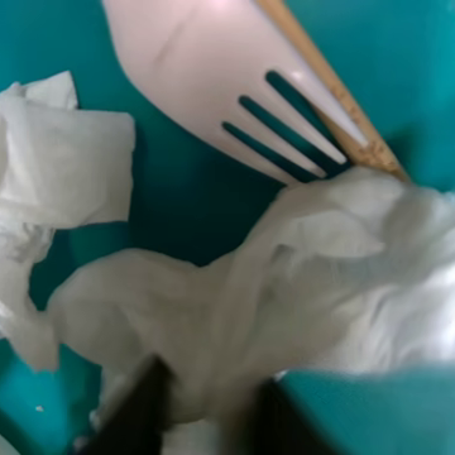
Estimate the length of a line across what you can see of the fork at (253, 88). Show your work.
True size ~ 2.6 cm
Edges: (192, 134), (313, 45)
Apparent size = sqrt((313 - 192)**2 + (134 - 45)**2) = 150 px
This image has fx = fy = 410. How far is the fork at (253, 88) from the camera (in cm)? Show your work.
Depth = focal length * true size / apparent size = 410 * 2.6 / 150 = 7.1 cm
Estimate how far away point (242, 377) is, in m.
0.08
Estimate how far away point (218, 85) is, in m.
0.07
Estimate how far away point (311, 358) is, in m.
0.08
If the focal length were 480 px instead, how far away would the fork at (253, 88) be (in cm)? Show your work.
Depth = focal length * true size / apparent size = 480 * 2.6 / 150 = 8.3 cm
